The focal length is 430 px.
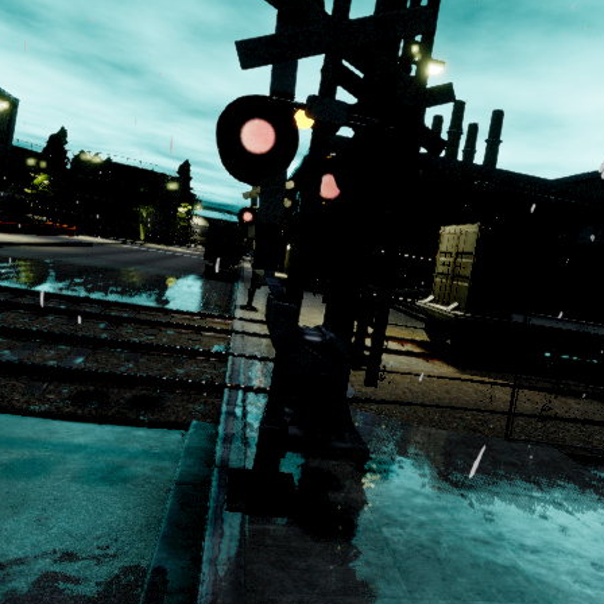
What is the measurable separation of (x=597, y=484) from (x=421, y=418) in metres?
2.49

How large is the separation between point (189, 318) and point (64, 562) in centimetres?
1023

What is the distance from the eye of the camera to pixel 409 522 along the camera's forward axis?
4.49 meters

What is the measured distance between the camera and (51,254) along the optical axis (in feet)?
93.1

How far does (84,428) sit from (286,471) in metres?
2.79

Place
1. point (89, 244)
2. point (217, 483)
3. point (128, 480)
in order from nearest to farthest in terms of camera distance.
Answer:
1. point (217, 483)
2. point (128, 480)
3. point (89, 244)

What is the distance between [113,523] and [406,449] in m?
3.73

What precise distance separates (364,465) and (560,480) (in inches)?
109

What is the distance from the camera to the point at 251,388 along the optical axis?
7.42 metres

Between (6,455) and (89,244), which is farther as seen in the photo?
(89,244)

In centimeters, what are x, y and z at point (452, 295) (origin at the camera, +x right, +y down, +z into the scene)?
(470, -25, 1344)

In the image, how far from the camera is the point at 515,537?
4532 mm

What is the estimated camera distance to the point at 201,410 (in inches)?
266

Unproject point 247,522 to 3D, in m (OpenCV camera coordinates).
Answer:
(-0.48, 1.93, 4.09)

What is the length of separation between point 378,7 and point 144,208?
2859 inches

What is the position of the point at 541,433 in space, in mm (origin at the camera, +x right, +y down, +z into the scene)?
(4132, 2218, 7652)

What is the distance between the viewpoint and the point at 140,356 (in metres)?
8.88

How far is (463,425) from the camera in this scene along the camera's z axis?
744 cm

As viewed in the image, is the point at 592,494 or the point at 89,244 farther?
the point at 89,244

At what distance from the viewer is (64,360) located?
8.01 meters

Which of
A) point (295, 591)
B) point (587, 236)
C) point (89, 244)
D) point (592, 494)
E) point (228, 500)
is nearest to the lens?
point (295, 591)

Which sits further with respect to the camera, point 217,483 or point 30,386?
point 30,386

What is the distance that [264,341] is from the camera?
37.7ft
